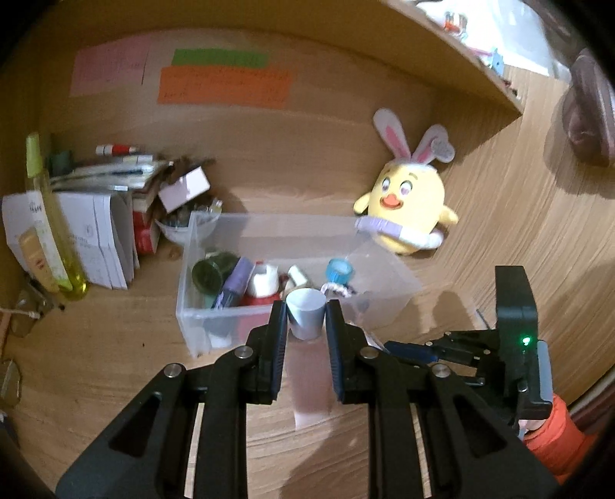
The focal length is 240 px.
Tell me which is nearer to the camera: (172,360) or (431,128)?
(172,360)

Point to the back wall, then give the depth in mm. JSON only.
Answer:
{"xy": [275, 150], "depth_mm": 377}

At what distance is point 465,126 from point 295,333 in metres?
0.474

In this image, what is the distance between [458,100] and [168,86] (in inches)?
20.64

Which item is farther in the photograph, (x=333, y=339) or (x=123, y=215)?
(x=123, y=215)

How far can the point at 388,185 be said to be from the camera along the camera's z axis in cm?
40.0

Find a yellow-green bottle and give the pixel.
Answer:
(50, 230)

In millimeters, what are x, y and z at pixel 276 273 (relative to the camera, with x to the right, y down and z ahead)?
(-36, 29, 268)

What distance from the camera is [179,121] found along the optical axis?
28.7 centimetres

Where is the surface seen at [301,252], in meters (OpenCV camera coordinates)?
(-0.009, 0.006, 0.370)

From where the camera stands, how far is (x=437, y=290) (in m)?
0.376

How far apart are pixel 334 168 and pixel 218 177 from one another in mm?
215

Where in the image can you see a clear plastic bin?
(200, 318)

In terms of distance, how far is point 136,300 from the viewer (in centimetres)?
23.6

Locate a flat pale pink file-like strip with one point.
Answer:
(310, 382)

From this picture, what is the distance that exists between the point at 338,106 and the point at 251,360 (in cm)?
41.3

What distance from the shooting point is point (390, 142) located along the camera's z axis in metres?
0.407

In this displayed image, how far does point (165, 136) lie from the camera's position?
291mm

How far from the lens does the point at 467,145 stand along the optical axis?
34.5 centimetres

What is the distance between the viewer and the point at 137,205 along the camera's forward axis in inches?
9.62

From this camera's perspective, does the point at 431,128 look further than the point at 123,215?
Yes
